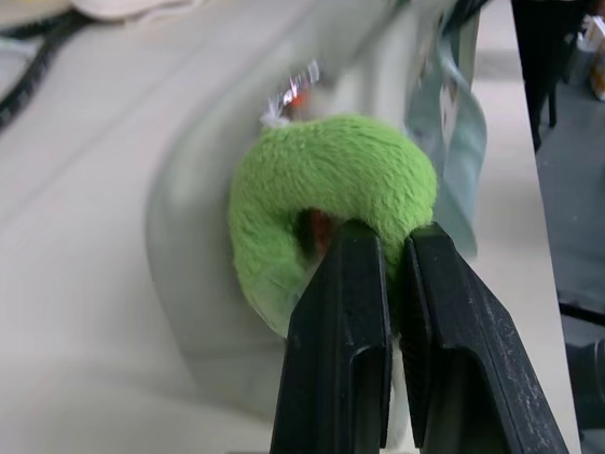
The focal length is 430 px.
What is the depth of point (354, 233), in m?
0.080
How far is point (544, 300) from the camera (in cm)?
25.1
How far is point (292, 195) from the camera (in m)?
0.094
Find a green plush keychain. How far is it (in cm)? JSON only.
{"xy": [348, 167], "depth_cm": 8.7}
